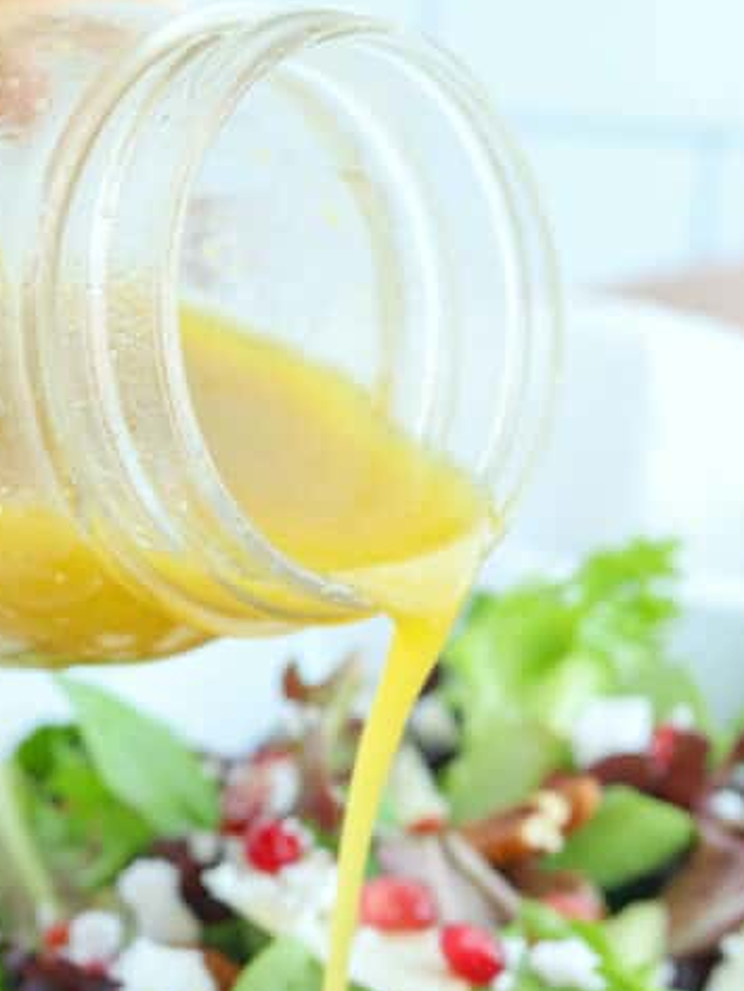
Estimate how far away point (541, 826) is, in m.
0.90
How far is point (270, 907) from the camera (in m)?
0.83
